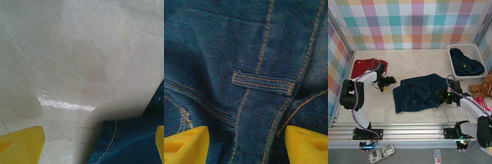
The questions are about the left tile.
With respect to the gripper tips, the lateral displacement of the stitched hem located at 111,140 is 1.0 centimetres right.
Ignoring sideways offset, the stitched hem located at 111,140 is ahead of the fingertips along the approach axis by 1.6 centimetres.
